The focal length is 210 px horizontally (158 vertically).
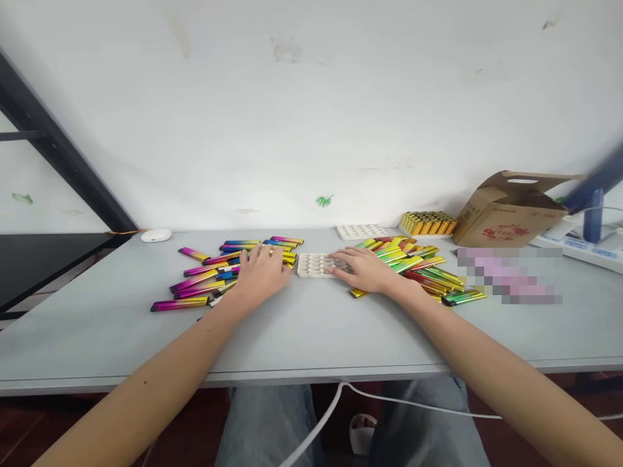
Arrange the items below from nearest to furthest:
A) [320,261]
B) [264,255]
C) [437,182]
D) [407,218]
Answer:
[264,255] → [320,261] → [437,182] → [407,218]

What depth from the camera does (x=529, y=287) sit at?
36.9 cm

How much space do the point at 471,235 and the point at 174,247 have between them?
68.7cm

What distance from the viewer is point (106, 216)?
19.61 inches

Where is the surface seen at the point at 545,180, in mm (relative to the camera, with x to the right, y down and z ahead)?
(463, -139, 411)

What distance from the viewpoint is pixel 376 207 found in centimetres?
53.6

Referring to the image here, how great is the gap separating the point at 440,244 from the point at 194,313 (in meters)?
0.54

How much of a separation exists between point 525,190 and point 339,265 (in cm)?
44.0

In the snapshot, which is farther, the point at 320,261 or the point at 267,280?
the point at 320,261

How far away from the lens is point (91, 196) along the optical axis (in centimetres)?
46.2

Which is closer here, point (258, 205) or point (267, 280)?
point (267, 280)

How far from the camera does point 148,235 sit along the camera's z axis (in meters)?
0.51

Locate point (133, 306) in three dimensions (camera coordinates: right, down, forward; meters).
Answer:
(-0.287, 0.155, 0.333)

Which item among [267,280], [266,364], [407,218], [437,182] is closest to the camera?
[266,364]

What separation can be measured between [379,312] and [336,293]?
76mm

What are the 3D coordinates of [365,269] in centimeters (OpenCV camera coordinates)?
(9.0, 7.8, 34.1)

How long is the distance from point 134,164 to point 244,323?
1.680ft

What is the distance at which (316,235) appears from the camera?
53.4 cm

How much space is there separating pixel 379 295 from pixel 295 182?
0.37 m

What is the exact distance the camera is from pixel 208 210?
534 millimetres

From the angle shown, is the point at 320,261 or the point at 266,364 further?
the point at 320,261

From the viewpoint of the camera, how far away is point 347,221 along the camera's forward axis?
559 millimetres

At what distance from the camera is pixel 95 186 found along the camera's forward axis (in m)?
0.46
